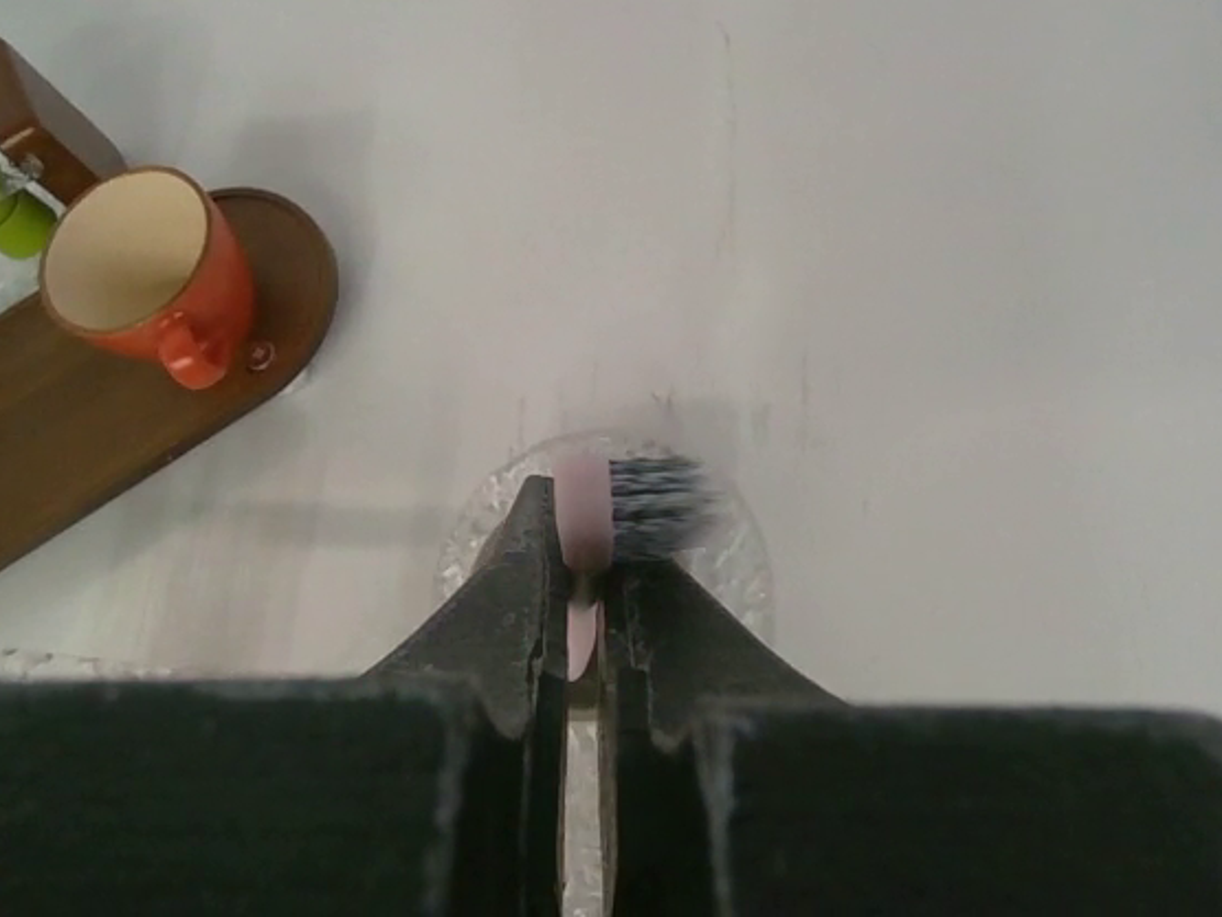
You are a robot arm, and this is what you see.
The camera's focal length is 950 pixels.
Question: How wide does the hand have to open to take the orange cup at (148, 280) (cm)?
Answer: My estimate is 7.2 centimetres.

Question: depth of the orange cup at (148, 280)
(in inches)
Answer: It's 12.7 inches away.

